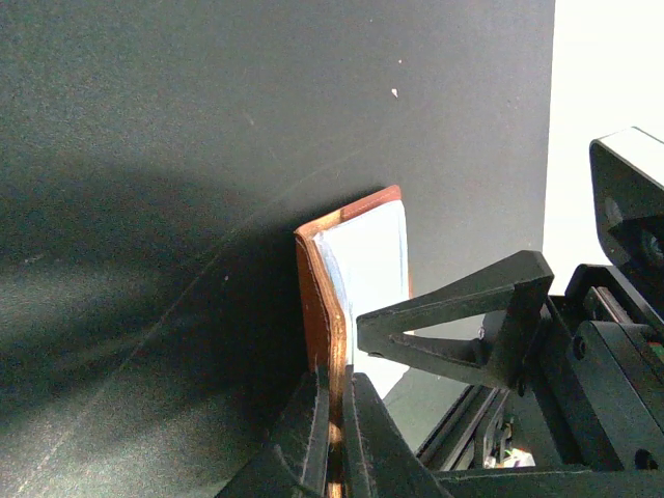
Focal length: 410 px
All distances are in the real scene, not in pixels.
Q: What's the straight distance from pixel column 451, row 209 over to pixel column 17, row 255?
A: Approximately 10.0 in.
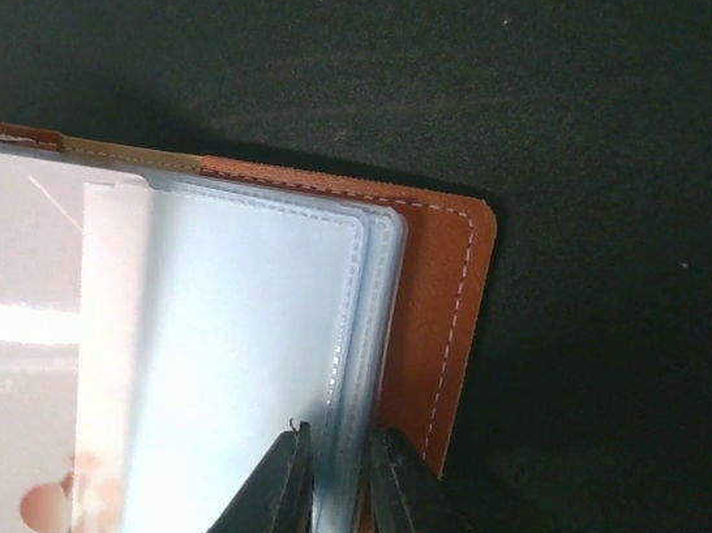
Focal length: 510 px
Q: What's the straight distance from pixel column 78, row 85 over to pixel column 148, row 201?
A: Approximately 1.7 in.
